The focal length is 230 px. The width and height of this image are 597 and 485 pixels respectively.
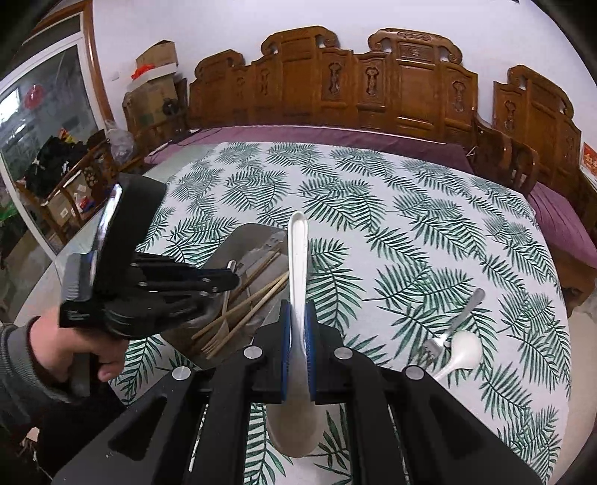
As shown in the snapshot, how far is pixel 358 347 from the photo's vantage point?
0.245m

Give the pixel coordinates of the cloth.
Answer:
(510, 379)

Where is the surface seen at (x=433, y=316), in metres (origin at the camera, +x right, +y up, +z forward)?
(0.178, -0.084, 0.255)

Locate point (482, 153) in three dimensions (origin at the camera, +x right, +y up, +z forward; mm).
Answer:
(769, 410, 656)

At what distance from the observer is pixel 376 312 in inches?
10.77

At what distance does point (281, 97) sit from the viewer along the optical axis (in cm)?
122.9

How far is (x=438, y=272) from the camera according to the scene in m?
0.299

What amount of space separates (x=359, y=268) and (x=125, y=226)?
29.3 centimetres

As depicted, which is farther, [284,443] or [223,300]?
[223,300]

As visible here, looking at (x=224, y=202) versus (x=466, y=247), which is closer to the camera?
(x=466, y=247)

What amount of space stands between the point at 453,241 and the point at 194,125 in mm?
2072

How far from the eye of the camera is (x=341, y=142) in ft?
3.224

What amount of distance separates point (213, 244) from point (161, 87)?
6.364 feet

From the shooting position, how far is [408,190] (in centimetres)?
45.7

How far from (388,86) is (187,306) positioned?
133.5 cm

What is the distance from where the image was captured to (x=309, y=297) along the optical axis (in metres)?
0.303

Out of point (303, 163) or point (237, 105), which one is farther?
point (237, 105)

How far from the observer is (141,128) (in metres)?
1.376
